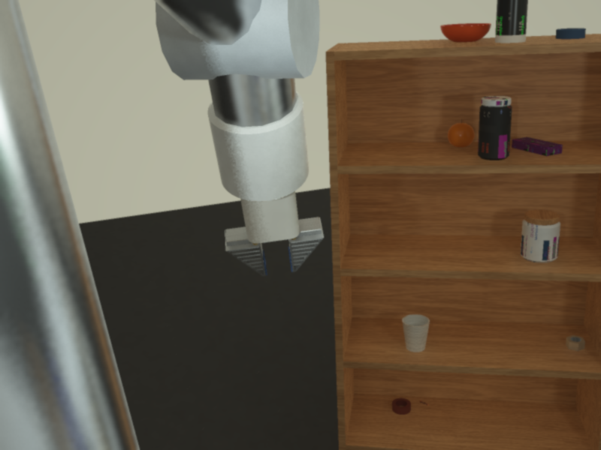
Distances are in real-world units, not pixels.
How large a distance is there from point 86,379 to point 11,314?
4.7 cm

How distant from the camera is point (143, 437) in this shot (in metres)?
2.214

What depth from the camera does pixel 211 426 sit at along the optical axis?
2.255m

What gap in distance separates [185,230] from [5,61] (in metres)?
4.019

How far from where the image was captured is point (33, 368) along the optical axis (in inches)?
10.20

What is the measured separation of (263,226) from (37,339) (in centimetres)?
33.0

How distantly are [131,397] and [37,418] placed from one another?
2300mm

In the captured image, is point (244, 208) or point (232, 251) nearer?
point (244, 208)

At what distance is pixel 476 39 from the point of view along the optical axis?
1.458 m

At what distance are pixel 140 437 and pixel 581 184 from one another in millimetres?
1573

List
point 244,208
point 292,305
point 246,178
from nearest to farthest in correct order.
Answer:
point 246,178 → point 244,208 → point 292,305

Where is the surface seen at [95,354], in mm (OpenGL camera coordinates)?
(-87, -55, -282)

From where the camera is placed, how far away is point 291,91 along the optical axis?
19.53 inches

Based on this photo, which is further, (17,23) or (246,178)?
(246,178)

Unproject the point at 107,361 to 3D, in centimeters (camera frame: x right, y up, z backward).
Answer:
(-8.4, -6.0, -29.1)

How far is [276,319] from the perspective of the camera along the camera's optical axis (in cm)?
297.5

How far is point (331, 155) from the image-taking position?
57.81 inches

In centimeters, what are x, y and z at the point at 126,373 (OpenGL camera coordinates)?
(-68.0, -58.0, -260.6)

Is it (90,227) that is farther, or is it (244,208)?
(90,227)

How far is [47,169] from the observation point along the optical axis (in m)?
0.245

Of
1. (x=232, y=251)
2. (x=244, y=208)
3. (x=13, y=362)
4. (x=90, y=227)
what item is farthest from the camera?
(x=90, y=227)

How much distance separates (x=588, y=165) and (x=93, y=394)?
51.76 inches

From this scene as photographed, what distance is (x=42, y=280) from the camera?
25.0cm
